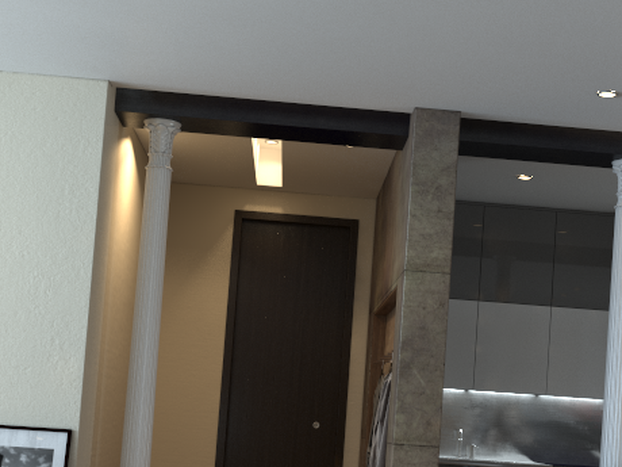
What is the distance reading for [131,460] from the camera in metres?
7.16

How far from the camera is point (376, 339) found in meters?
9.29

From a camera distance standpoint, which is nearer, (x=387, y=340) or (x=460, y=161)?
(x=460, y=161)

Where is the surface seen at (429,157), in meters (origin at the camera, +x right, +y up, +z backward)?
(0.70, 0.44, -7.07)

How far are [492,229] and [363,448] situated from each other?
6.82 ft

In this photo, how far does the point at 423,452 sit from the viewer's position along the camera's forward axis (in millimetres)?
6799

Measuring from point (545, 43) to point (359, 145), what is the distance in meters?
2.12

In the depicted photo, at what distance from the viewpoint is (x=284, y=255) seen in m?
10.0

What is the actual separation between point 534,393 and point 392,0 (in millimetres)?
4945

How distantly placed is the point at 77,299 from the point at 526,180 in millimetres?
3591

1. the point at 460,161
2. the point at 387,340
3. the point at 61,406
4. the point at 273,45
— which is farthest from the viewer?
the point at 387,340

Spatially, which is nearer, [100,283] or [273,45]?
[273,45]

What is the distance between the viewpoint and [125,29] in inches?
242

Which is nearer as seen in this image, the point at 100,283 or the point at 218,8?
the point at 218,8

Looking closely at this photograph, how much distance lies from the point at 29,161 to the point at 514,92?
9.10 feet

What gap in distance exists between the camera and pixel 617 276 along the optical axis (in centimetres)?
744

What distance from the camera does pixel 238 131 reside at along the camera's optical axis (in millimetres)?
7641

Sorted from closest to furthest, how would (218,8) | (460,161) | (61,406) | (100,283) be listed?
(218,8) → (61,406) → (100,283) → (460,161)

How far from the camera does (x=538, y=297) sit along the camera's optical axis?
31.7ft

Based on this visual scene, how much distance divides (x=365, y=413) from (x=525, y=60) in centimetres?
400

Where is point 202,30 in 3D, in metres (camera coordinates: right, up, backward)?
(-0.53, 0.99, -6.06)

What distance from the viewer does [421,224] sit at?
701 centimetres

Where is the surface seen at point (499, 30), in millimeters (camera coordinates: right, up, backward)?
(885, 945, -5674)
